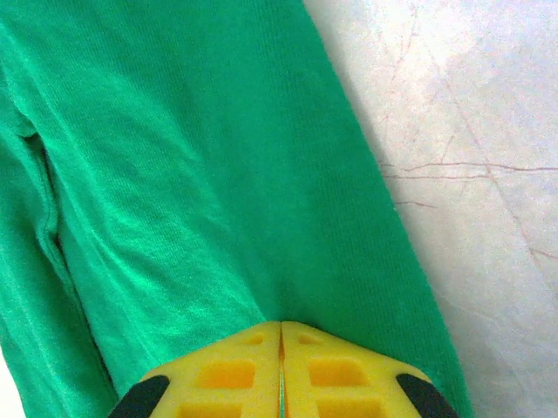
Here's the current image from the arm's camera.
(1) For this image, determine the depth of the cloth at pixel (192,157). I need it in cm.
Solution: 9.4 centimeters.
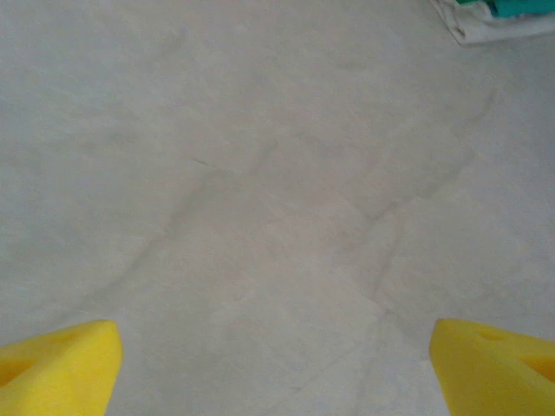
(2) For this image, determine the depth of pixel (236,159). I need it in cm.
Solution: 29.2 centimeters.
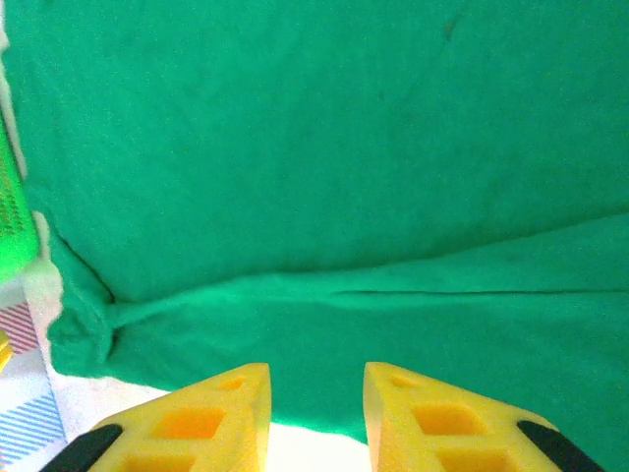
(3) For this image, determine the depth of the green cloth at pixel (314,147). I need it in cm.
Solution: 18.2 centimeters.
